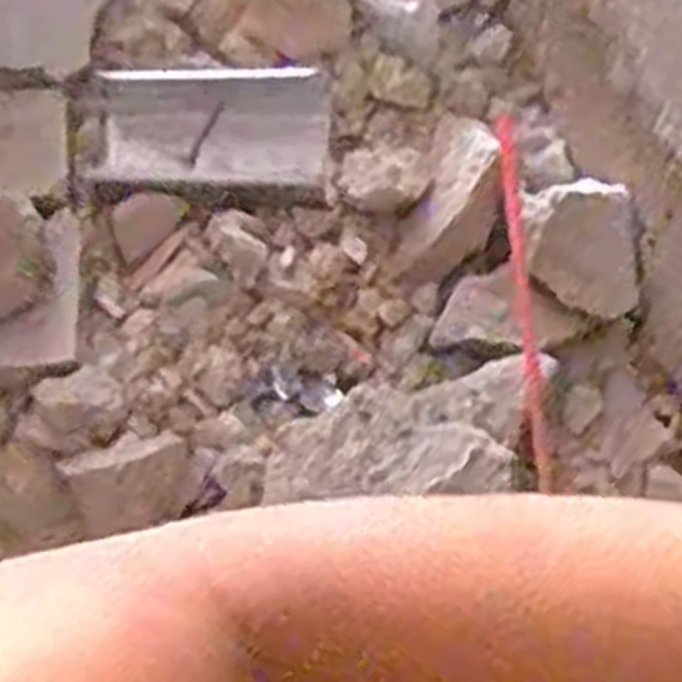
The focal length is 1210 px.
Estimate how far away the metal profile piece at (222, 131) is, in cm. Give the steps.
Opposite edges: (99, 122), (330, 133)
Actual span ≈ 14.3 cm
Apparent span = √((330 - 99)² + (133 - 122)²) = 231 px
Depth = focal length × actual span / apparent span = 1210 × 14.3 / 231 = 74.9 cm
